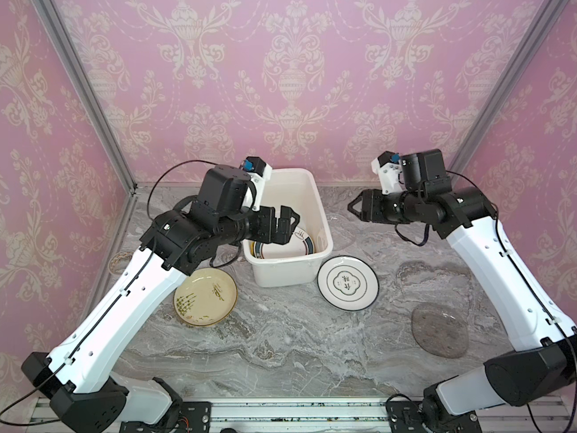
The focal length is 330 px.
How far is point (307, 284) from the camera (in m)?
0.978
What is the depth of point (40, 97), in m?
0.800
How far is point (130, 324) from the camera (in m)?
0.421
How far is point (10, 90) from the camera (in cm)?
70.8
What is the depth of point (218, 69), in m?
0.931
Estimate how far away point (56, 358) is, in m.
0.396
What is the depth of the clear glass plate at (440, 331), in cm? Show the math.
Edges: (411, 331), (469, 331)
Real span ≈ 15.0 cm
Span in the image = 469 − 411 = 58 px
Distance = focal length × real span ÷ span in the image = 330 × 15.0 ÷ 58 = 85.3 cm
